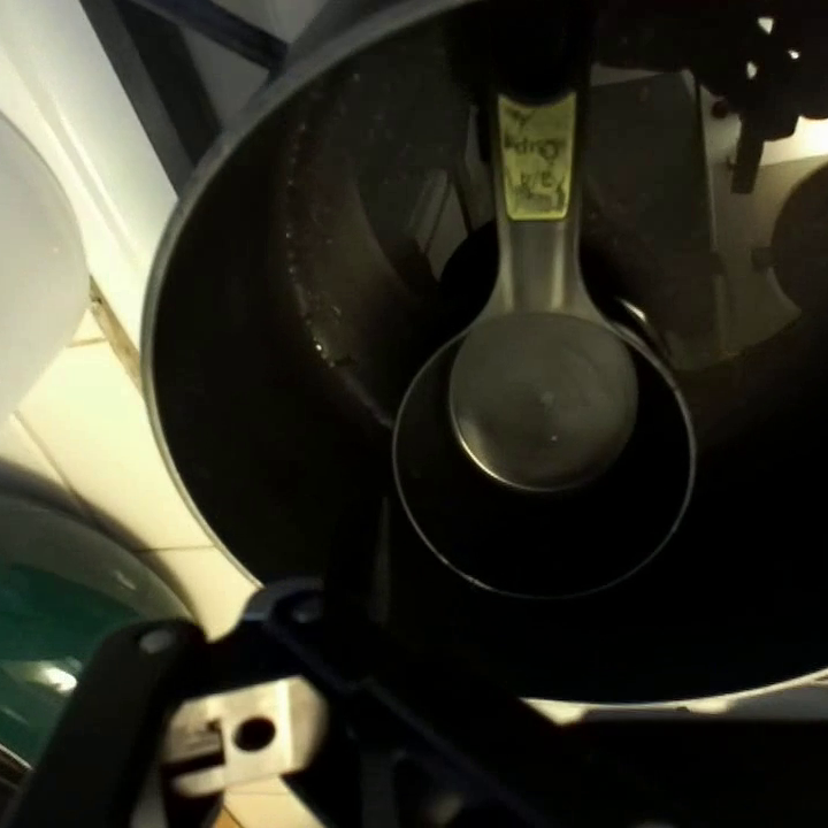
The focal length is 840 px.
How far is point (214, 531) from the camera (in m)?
0.188
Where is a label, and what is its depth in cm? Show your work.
Pixel: (536, 128)
Opposite edges: (502, 159), (573, 155)
Apparent size = √((573 − 502)² + (159 − 155)²) = 71 px
Physical size ≈ 1.5 cm
Distance = focal length × physical size ÷ apparent size = 840 × 1.5 ÷ 71 = 17.7 cm
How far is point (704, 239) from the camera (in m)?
0.250
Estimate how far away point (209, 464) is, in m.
0.190
